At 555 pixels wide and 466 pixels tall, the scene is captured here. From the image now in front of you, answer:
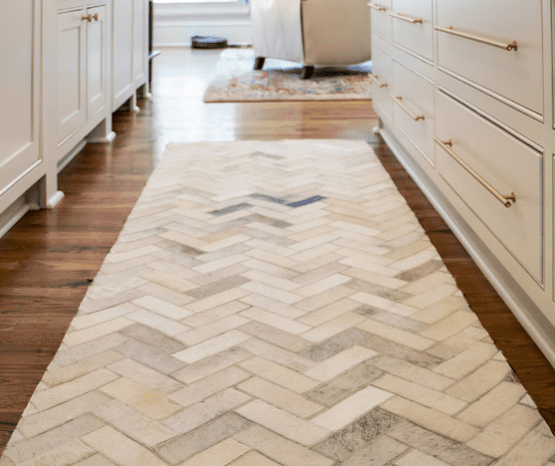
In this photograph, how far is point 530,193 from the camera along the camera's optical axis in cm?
148

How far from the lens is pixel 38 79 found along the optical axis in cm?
242

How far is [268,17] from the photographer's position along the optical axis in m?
5.78

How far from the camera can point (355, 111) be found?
14.2 ft

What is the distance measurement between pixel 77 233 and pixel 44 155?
0.36 meters

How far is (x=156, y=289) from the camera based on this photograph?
6.09ft

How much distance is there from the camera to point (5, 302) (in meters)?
1.82

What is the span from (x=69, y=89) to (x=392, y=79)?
1.20 m

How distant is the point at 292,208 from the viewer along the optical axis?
2525mm

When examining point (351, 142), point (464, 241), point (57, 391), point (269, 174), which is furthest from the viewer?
point (351, 142)

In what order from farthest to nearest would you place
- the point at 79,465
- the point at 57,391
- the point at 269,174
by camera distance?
1. the point at 269,174
2. the point at 57,391
3. the point at 79,465

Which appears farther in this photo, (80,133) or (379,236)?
(80,133)

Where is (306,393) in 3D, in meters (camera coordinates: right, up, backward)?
(0.05, -0.26, -1.38)

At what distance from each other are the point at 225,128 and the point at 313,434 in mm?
2741

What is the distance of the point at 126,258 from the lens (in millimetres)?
2070

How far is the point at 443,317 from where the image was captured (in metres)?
1.69

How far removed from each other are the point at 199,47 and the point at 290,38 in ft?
9.19

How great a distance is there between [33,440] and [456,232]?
134 centimetres

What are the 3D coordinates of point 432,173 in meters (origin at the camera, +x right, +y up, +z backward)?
(0.45, 0.17, -2.39)

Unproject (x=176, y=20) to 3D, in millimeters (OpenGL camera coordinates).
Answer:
(-1063, 2232, -8517)

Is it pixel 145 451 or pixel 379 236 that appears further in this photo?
pixel 379 236

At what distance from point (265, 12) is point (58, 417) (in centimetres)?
487

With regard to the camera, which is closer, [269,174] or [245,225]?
[245,225]
